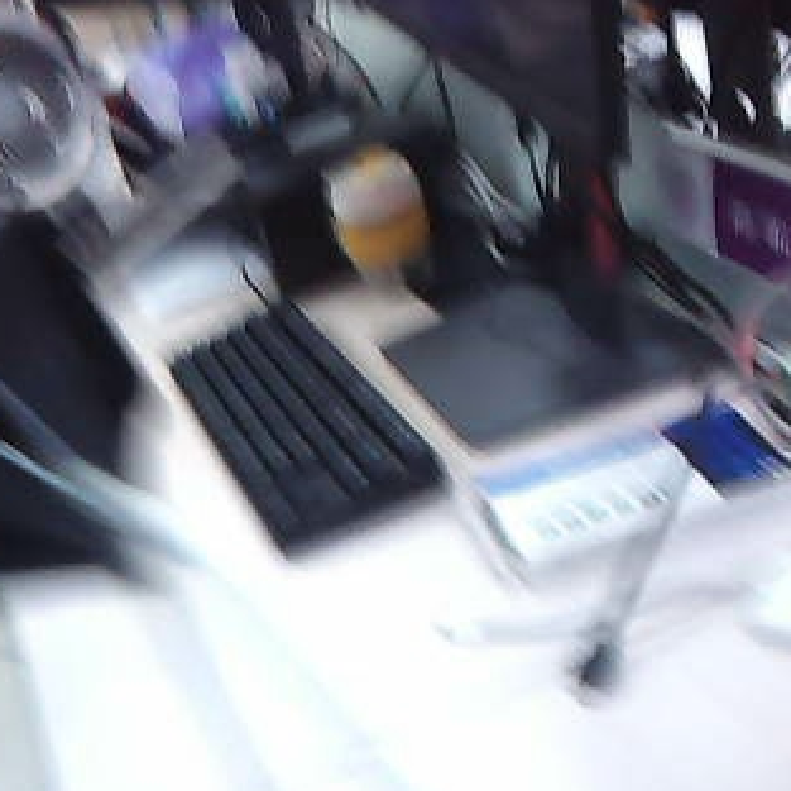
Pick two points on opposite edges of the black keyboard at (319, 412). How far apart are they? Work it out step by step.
True span ≈ 13.8 cm
Edges: (228, 468), (371, 382)
Span in the image = √((371 − 228)² + (468 − 382)²) = 167 px
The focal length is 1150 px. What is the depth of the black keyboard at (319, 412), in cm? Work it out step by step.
Depth = focal length × true span ÷ span in the image = 1150 × 13.8 ÷ 167 = 95.0 cm
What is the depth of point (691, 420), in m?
0.81
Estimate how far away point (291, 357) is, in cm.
101.0
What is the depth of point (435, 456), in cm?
84.1
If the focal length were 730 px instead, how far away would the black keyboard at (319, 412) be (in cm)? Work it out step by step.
Depth = focal length × true span ÷ span in the image = 730 × 13.8 ÷ 167 = 60.3 cm
